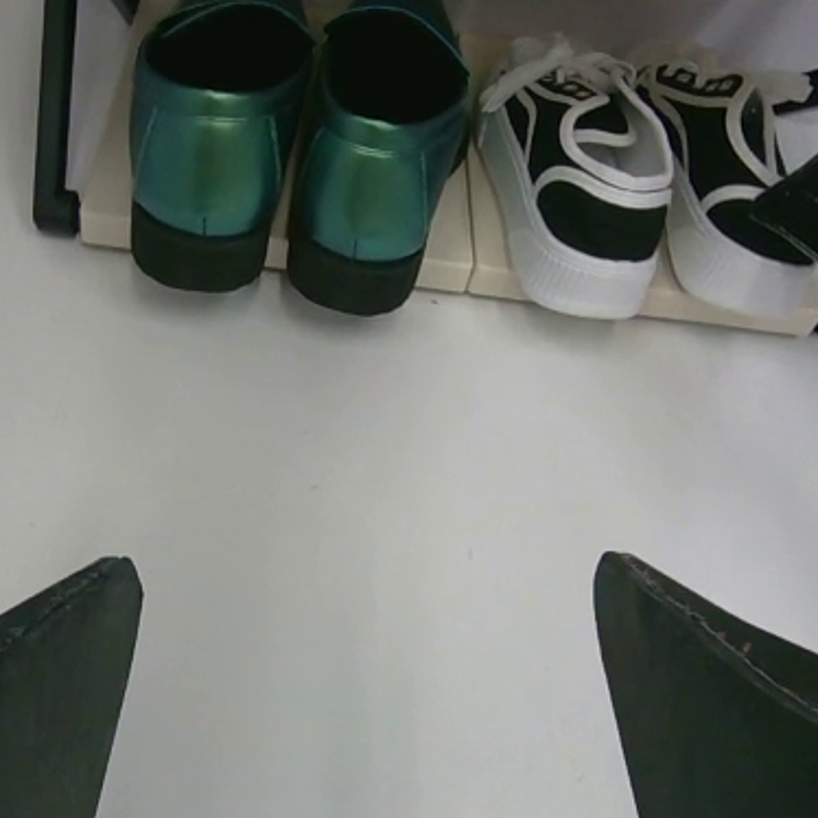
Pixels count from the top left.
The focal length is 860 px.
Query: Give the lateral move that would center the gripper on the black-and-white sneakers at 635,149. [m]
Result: 0.149 m right
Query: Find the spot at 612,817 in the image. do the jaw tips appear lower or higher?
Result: Higher
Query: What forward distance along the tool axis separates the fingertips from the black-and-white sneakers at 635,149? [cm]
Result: Approx. 36.0 cm
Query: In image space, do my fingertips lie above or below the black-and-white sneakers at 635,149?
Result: Below
